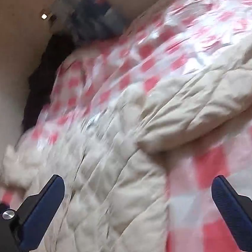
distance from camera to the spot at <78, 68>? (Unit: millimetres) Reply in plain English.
Estimated at 960 mm.
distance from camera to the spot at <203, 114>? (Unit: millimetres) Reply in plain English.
Estimated at 292 mm.
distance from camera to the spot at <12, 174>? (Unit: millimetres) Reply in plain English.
Estimated at 624 mm.
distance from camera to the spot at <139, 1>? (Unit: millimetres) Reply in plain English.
Estimated at 887 mm.
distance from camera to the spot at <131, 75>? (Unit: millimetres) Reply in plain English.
Estimated at 700 mm.
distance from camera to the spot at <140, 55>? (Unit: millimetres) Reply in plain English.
Estimated at 719 mm.
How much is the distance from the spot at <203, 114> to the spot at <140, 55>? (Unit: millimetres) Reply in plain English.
Close to 513 mm.
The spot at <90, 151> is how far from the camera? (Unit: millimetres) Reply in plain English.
The depth is 526 mm.
